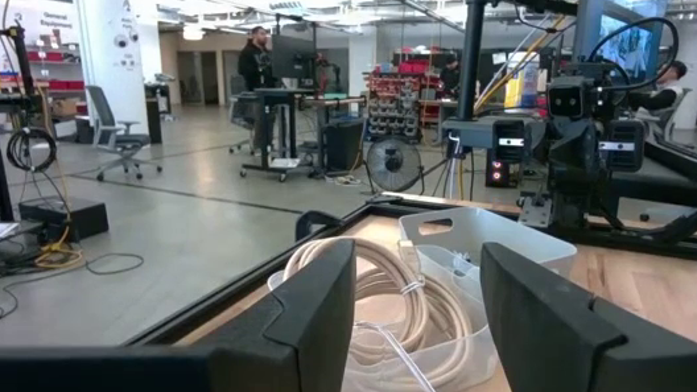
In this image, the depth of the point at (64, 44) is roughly 4.91 m.
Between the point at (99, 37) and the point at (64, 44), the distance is 0.67 m.
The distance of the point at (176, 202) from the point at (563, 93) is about 3.64 m.
